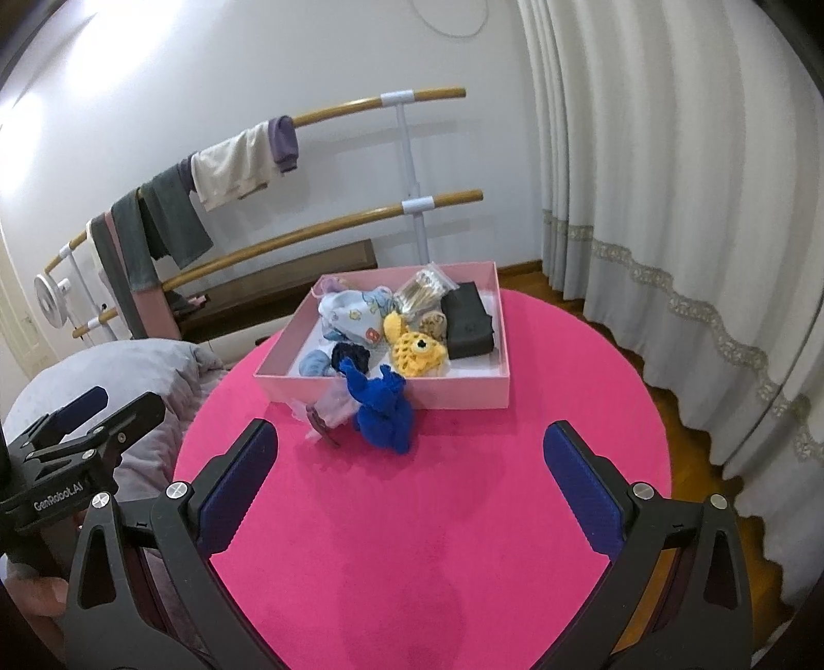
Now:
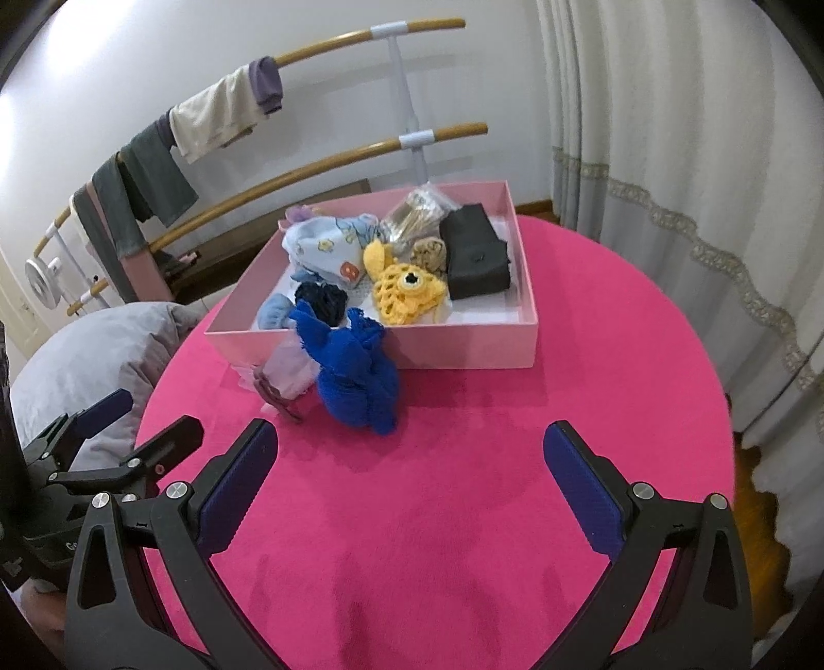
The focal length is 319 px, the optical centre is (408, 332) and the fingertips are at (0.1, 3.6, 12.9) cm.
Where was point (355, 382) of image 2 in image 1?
[386, 415]
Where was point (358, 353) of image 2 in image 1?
[389, 396]
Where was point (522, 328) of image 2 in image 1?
[501, 379]
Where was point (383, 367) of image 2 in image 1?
[403, 406]
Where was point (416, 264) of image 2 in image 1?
[423, 332]
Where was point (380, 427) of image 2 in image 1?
[400, 448]
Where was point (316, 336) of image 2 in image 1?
[358, 383]
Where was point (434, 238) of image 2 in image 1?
[437, 312]
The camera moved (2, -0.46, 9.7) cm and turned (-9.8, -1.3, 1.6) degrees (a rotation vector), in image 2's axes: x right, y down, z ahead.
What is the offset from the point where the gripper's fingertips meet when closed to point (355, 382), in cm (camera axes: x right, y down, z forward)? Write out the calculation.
In image 1: (386, 415)
Lens distortion: small
Without the rotation = (386, 415) rotated by (9.8, 1.3, -1.6) degrees = (395, 359)
Parallax in x = 395 - 355 = 40 px
Pixels from centre = 395 - 408 = -13 px
Depth = (focal length * move right - pixels from centre * move ahead) / parallax = (319 * 2 - (-13) * 9.7) / 40 = (638 - (-126.1)) / 40 = 764.1 / 40 = 19.1 cm
Right of the camera = (x - centre x) * depth / focal length = (355 - 408) * 19.1 / 319 = -3.2 cm
Down from the camera = (y - centre y) * depth / focal length = (382 - 332) * 19.1 / 319 = 3.0 cm
Offset = (right, down, depth) - fingertips = (-3.2, 3.0, 19.1) - (0.1, 3.6, 12.9) = (-3.3, -0.6, 6.2) cm
Would the fingertips close on that exact spot? no
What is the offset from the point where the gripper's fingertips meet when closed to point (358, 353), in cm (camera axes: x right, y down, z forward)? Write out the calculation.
In image 1: (389, 396)
Lens distortion: small
Without the rotation = (389, 396) rotated by (9.8, 1.3, -1.6) degrees = (398, 341)
Parallax in x = 398 - 358 = 40 px
Pixels from centre = 398 - 408 = -10 px
Depth = (focal length * move right - pixels from centre * move ahead) / parallax = (319 * 2 - (-10) * 9.7) / 40 = (638 - (-97)) / 40 = 735 / 40 = 18.4 cm
Right of the camera = (x - centre x) * depth / focal length = (358 - 408) * 18.4 / 319 = -2.9 cm
Down from the camera = (y - centre y) * depth / focal length = (353 - 332) * 18.4 / 319 = 1.2 cm
Offset = (right, down, depth) - fingertips = (-2.9, 1.2, 18.4) - (0.1, 3.6, 12.9) = (-3.0, -2.4, 5.5) cm
Would the fingertips close on that exact spot? no
